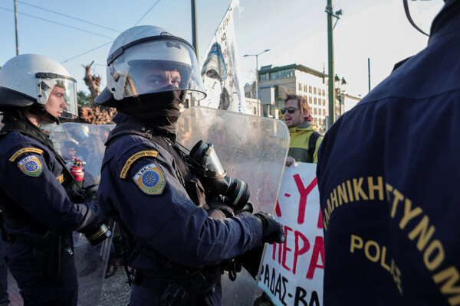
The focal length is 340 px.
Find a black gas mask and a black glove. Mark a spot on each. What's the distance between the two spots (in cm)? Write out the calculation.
Black gas mask: at (218, 177), depth ≈ 114.0 cm
Black glove: at (271, 229), depth ≈ 113.3 cm
Offset across the image ≈ 24.7 cm
Depth offset = 114.0 - 113.3 = 0.7 cm
Distance = √(offset across the image² + depth offset²) = √(24.7² + 0.7²) = 24.7 cm
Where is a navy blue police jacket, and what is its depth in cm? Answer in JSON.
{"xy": [165, 209], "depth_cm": 89.6}
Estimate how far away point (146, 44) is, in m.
1.179
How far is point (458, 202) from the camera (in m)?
0.441
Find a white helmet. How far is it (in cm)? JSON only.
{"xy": [150, 66], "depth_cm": 116.6}
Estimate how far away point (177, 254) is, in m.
0.919
